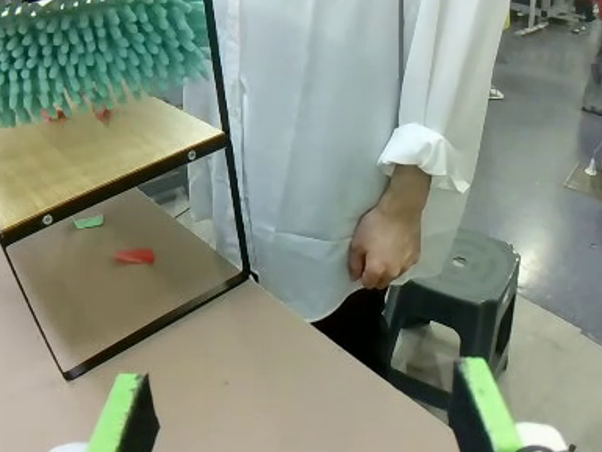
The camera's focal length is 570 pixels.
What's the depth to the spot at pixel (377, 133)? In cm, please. Approximately 62.8 centimeters
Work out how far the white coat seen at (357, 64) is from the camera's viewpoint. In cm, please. Approximately 57.5 centimeters
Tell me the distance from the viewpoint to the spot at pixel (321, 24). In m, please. Approximately 0.553 meters
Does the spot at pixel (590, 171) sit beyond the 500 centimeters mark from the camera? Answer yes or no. No
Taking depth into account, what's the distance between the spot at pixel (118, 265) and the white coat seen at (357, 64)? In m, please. Approximately 0.335 meters
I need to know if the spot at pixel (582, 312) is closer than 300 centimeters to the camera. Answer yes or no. Yes
